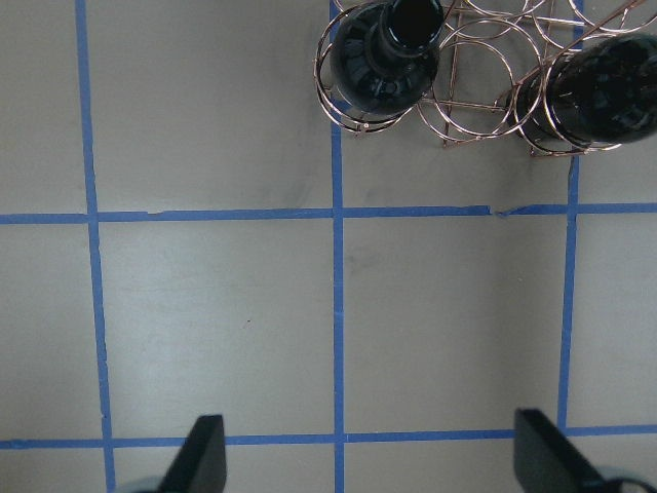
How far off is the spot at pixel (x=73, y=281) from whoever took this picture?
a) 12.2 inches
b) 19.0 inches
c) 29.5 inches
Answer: b)
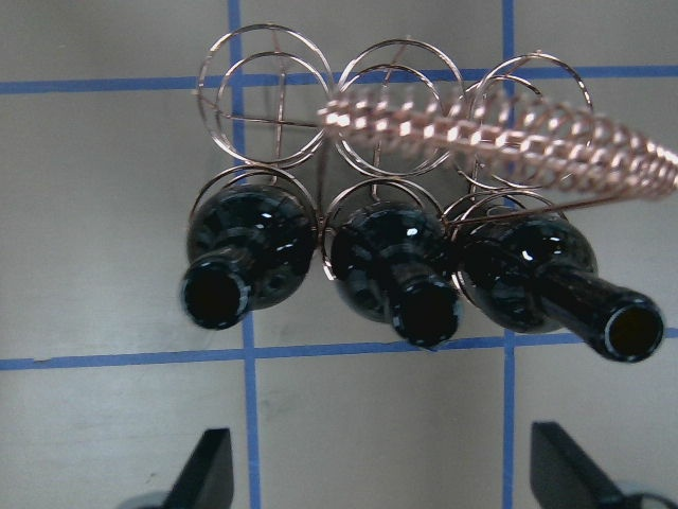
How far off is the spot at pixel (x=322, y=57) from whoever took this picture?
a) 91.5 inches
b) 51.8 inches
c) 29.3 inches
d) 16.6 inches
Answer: d)
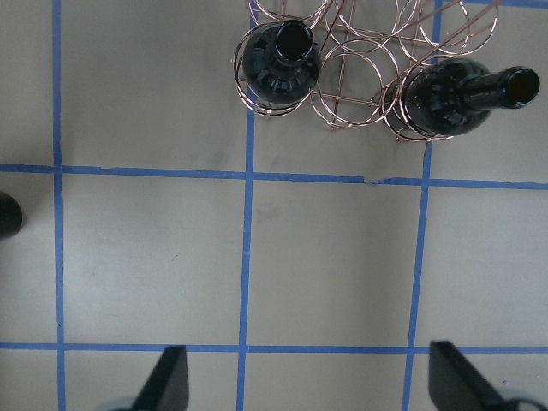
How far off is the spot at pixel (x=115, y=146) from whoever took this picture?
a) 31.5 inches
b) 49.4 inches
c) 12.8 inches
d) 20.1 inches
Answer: d)
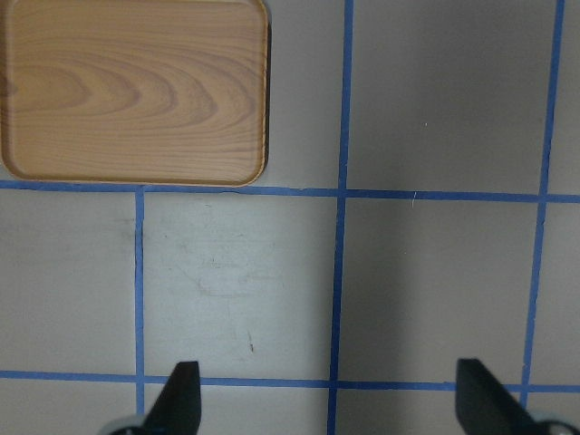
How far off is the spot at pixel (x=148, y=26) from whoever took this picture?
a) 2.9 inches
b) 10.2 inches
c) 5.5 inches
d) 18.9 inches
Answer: d)
